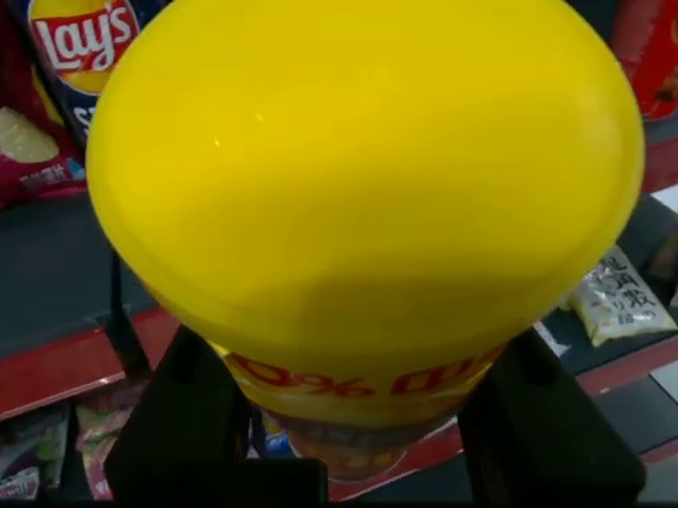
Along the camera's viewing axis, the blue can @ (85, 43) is 19.5 centimetres out.
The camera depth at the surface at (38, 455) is 63.2 centimetres.
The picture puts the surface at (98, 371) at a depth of 27.7 centimetres.
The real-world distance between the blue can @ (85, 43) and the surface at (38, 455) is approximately 66.5 centimetres.
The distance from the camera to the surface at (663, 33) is 35.3 centimetres.
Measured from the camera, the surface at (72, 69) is 20.3 centimetres away.
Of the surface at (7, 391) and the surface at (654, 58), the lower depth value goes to the surface at (7, 391).
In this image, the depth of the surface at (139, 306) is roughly 28.0 centimetres.
